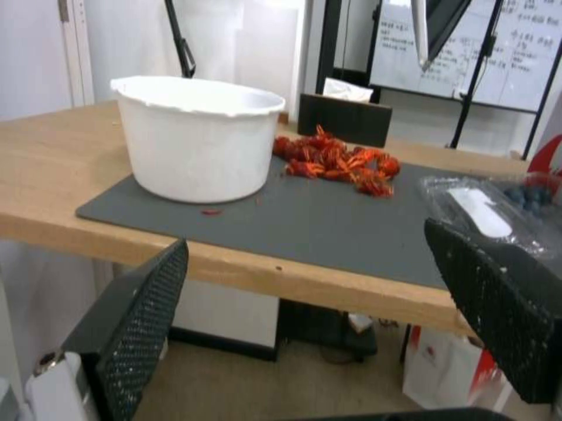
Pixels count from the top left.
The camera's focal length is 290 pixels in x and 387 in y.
The estimated depth of the container located at (498, 207) from the camera is 396mm.
The range from the camera to point (438, 248) is 112mm.
Point (401, 219) sits deeper in the scene than the bowl located at (196, 140), by 80mm.
Of point (452, 51) and point (4, 150), nearest the camera position is point (4, 150).
Between point (452, 51) and the bowl located at (196, 140), the distance is 2736mm.
